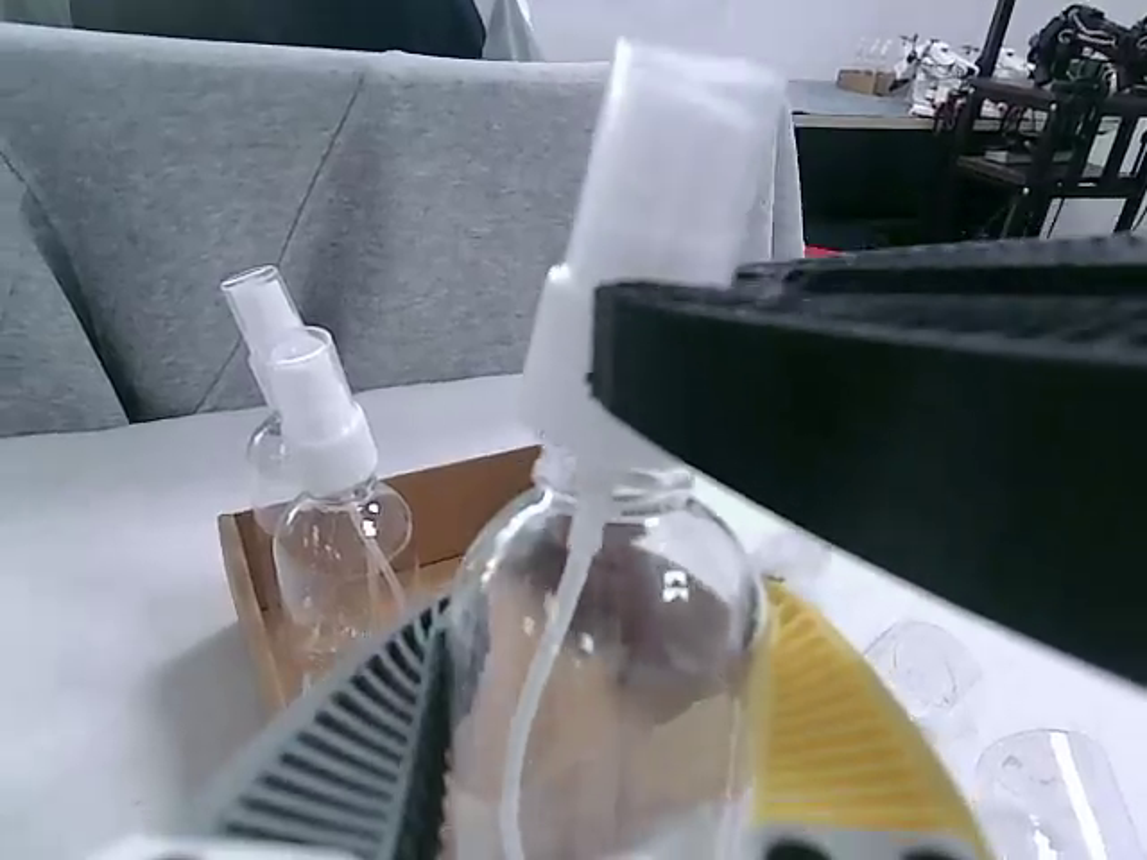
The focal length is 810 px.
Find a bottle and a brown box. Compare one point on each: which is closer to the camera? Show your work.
Bottle: at (344, 547), depth ~ 25.0 cm
Brown box: at (456, 497), depth ~ 36.5 cm
Compare the depths: 25.0 < 36.5
Closer: bottle
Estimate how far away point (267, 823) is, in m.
0.074
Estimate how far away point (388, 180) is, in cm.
45.5
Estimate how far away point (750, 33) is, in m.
2.140
